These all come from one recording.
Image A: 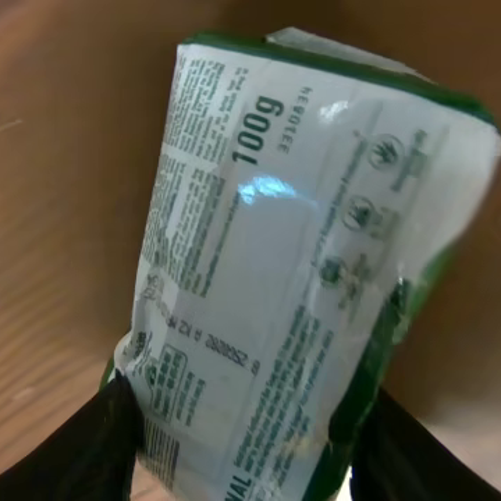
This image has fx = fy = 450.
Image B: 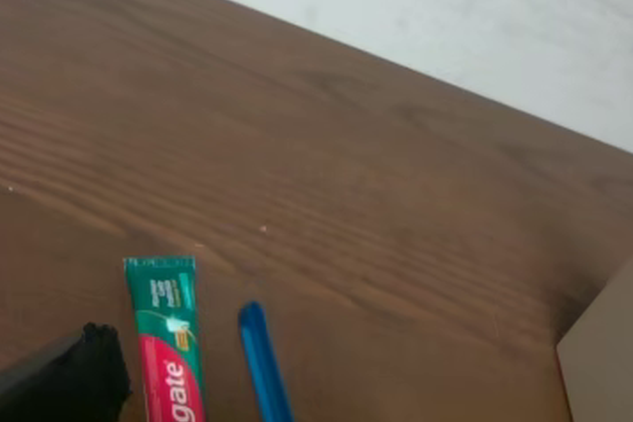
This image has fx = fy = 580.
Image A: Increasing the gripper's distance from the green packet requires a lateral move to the left.
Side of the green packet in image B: left.
